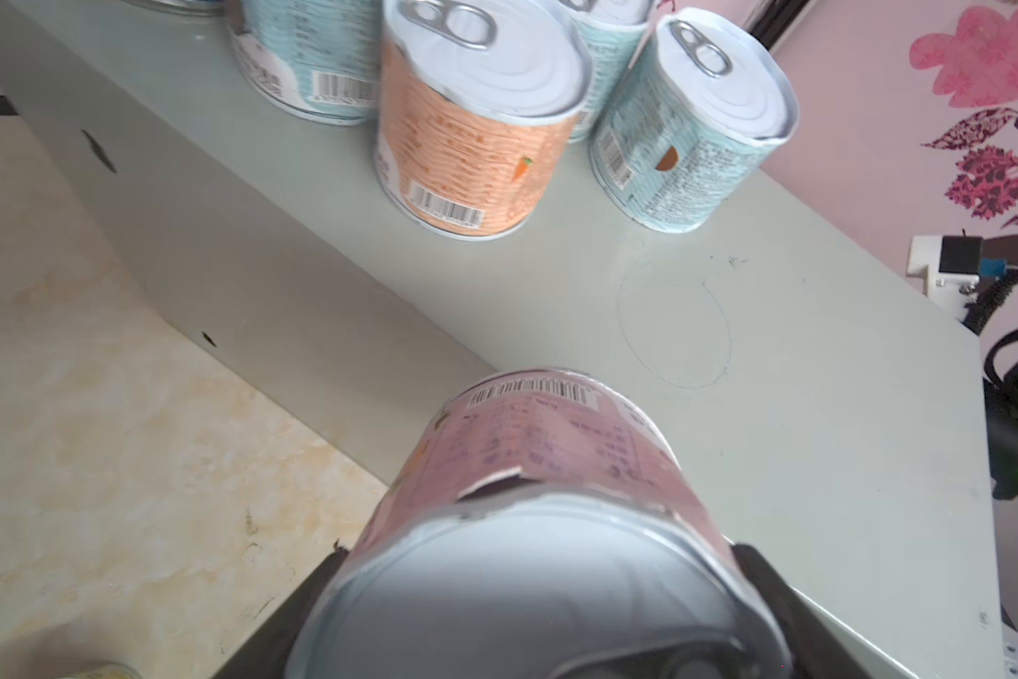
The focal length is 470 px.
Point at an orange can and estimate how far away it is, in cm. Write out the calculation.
Pixel: (484, 61)
Endpoints: (381, 95), (581, 105)
Size in pixels = sqrt((581 - 381)**2 + (105 - 95)**2) = 200 px
Physical size ~ 6.8 cm
Distance from the camera = focal length * physical size / size in pixels = 470 * 6.8 / 200 = 16.0 cm
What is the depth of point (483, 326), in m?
0.18
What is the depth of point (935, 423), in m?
0.25
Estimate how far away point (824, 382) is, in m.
0.23
